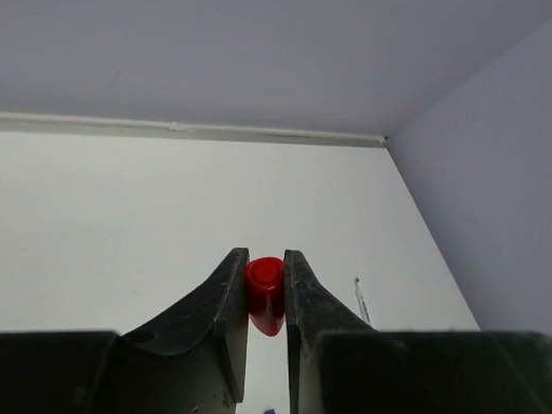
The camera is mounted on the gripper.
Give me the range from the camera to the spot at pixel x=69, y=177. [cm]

Roughly 46.2 centimeters.

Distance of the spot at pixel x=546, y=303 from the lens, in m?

Around 0.748 meters.

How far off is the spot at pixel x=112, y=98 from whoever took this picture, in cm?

Somewhere near 50.6 centimeters.

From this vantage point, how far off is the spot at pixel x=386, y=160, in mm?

Estimated at 893 millimeters.

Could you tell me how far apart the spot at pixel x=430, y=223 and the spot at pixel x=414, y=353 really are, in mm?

roughly 932 millimeters

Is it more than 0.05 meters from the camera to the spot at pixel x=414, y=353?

nope

